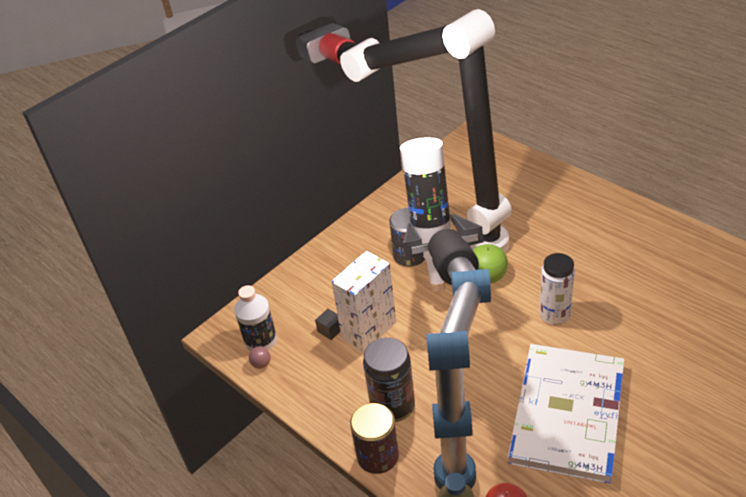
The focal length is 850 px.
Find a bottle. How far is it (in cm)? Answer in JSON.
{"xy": [255, 319], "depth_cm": 160.6}
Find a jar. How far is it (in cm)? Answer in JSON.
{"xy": [389, 377], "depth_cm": 143.2}
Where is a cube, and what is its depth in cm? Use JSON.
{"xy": [328, 324], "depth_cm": 165.8}
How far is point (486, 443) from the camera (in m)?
1.476
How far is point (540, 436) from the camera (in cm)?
144.9
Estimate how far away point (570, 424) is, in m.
1.461
